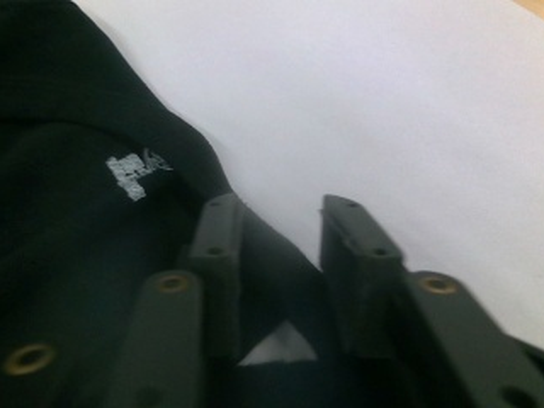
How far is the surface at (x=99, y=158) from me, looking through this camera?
5.0 inches
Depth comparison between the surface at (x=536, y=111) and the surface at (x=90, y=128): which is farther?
the surface at (x=536, y=111)
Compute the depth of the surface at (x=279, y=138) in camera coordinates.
5.9 inches
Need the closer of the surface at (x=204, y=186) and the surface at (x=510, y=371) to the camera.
the surface at (x=510, y=371)
